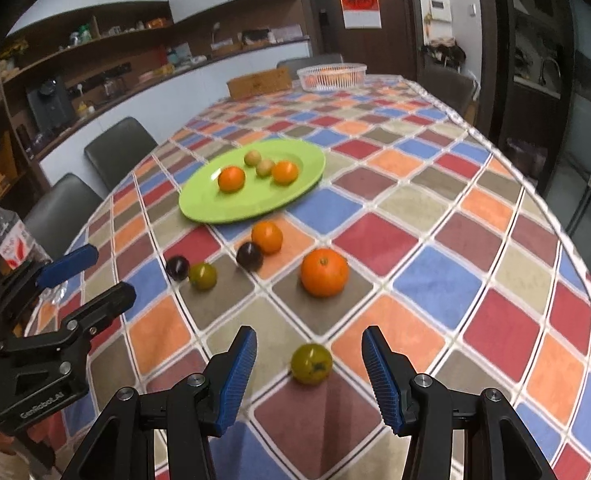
Between the spot at <105, 229> and the spot at <236, 214>, the object deeper in the scene is the spot at <105, 229>.
The distance between the lens and the spot at <497, 336> is 144 mm.
The spot at <404, 145> has a depth from the camera of 383 mm.
Comparing how far the spot at <161, 95> and the spot at <228, 339> are from the camera, the farther is the spot at <161, 95>.
The spot at <154, 348> appears at a camera distance of 197 mm.
Between the spot at <105, 229> and the spot at <161, 95>, the distance is 1336 mm.
